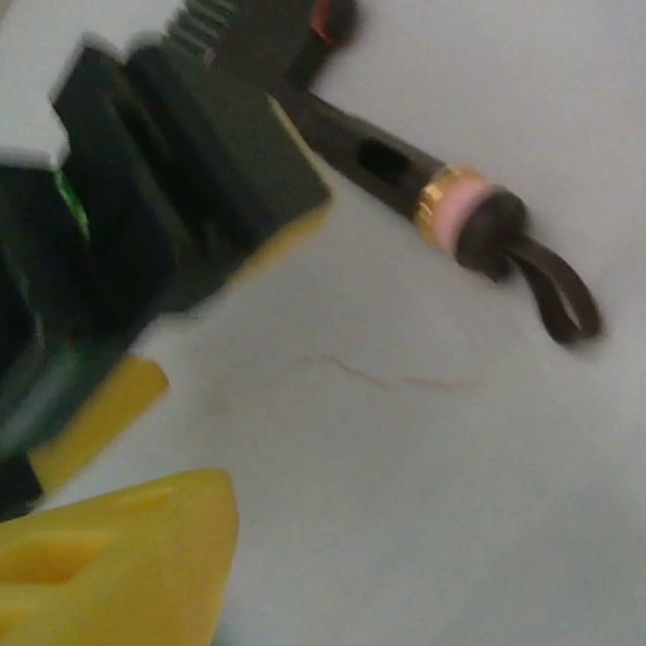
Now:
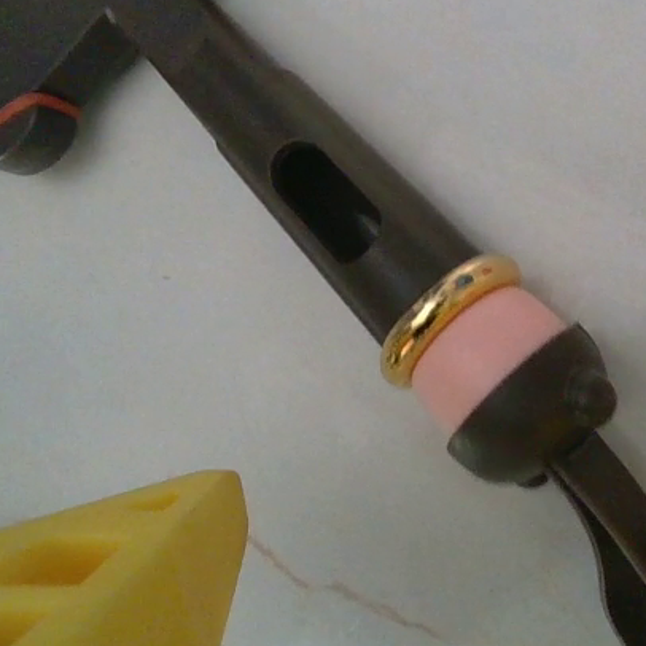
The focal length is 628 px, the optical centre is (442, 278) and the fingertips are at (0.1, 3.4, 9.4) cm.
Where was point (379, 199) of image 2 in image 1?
[406, 153]
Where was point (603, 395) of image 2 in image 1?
[519, 207]
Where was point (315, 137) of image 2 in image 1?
[372, 135]
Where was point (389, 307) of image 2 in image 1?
[413, 197]
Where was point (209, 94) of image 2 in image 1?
[318, 133]
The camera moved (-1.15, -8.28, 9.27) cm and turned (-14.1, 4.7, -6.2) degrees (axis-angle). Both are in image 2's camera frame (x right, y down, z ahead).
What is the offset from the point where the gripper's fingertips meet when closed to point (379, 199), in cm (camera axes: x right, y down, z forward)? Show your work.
Same point in image 1: (406, 153)
Lens distortion: small
Without the rotation = (406, 153) rotated by (14.1, -4.7, 6.2) degrees = (372, -28)
Shift in y = -28 - 199 = -227 px
Pixels from centre = -28 - 278 = -306 px
Depth = (focal length * move down - pixels from centre * move ahead) / shift = (628 * (-8.28) - (-306) * 9.27) / (-227) = (-5199.84 - (-2836.62)) / (-227) = -2363.22 / (-227) = 10.4 cm
Right of the camera = (x - centre x) * depth / focal length = (379 - 442) * 10.4 / 628 = -1.0 cm
Down from the camera = (y - centre y) * depth / focal length = (199 - 278) * 10.4 / 628 = -1.3 cm
Offset = (right, down, depth) - fingertips = (-1.0, -1.3, 10.4) - (0.1, 3.4, 9.4) = (-1.1, -4.7, 1.0) cm
Between the fingers? no
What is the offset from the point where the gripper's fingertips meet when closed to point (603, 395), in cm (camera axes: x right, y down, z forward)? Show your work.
Same point in image 1: (519, 207)
Lens distortion: small
Without the rotation = (519, 207) rotated by (14.1, -4.7, 6.2) degrees = (486, 51)
Shift in y = 51 - 395 = -344 px
Pixels from centre = 51 - 278 = -227 px
Depth = (focal length * move down - pixels from centre * move ahead) / shift = (628 * (-8.28) - (-227) * 9.27) / (-344) = (-5199.84 - (-2104.29)) / (-344) = -3095.55 / (-344) = 9.0 cm
Right of the camera = (x - centre x) * depth / focal length = (603 - 442) * 9.0 / 628 = 2.3 cm
Down from the camera = (y - centre y) * depth / focal length = (395 - 278) * 9.0 / 628 = 1.7 cm
Offset = (right, down, depth) - fingertips = (2.3, 1.7, 9.0) - (0.1, 3.4, 9.4) = (2.2, -1.7, -0.4) cm
Between the fingers? maybe
